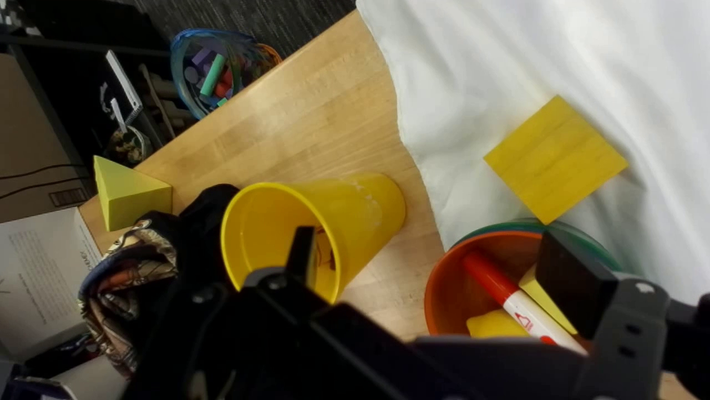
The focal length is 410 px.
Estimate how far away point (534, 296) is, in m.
0.23
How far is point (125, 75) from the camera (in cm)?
126.7
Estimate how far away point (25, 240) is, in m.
0.51
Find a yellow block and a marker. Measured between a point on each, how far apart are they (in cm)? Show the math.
Yellow block: at (553, 160), depth ≈ 21.6 cm
Marker: at (543, 328), depth ≈ 22.8 cm
Gap in the image plane ≈ 9.3 cm
Depth gap = 22.8 − 21.6 = 1.2 cm
Distance = √(gap in the image plane² + depth gap²) = √(9.3² + 1.2²) = 9.4 cm
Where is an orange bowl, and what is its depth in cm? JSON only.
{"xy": [457, 300], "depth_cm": 28.2}
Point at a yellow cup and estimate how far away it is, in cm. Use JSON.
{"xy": [351, 206], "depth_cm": 24.5}
